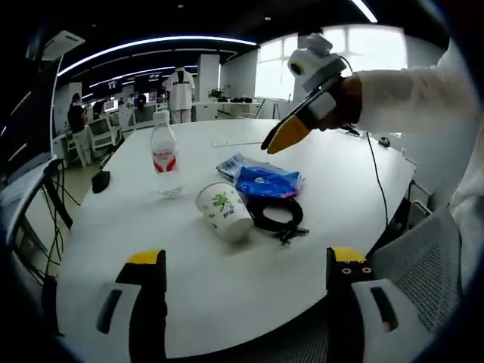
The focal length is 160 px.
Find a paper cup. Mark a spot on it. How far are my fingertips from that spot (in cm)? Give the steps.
Where the fingertips would meet: pixel (243, 241), depth ≈ 12.4 cm
Paper cup: pixel (219, 202), depth ≈ 22.6 cm
Ahead = object depth - fingertip depth = 22.6 - 12.4 = 10.2 cm
Right of the fingertips ≈ -3.7 cm
Down from the fingertips ≈ -1.9 cm
Distance = √(ahead² + right² + down²) = √(10.2² + (-3.7)² + (-1.9)²) = 11.0 cm
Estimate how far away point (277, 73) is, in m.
3.353
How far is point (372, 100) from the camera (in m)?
0.146
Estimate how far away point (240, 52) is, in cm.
439.4
